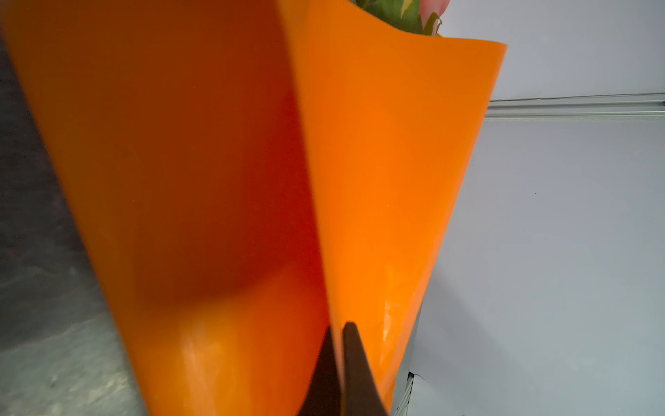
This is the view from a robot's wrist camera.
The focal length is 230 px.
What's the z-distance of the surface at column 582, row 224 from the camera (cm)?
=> 51
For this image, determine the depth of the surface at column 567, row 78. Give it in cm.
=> 45
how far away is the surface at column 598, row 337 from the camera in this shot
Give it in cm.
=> 50
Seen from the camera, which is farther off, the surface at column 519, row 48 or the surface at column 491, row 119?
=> surface at column 491, row 119
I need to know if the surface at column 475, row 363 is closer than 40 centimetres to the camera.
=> no
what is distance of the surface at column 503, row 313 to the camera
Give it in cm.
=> 59
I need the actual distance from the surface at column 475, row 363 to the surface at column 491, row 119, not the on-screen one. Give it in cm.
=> 60
